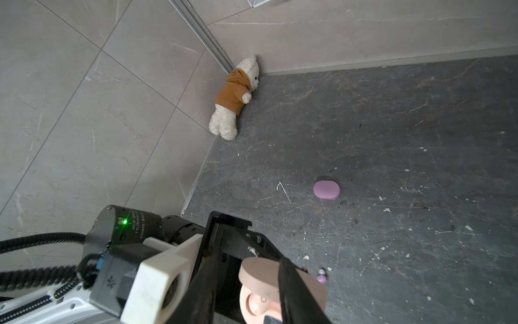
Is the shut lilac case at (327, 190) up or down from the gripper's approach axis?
down
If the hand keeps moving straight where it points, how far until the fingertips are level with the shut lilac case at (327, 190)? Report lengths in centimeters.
29.8 centimeters
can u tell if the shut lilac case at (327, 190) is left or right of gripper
right
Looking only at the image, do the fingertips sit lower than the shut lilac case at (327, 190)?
yes
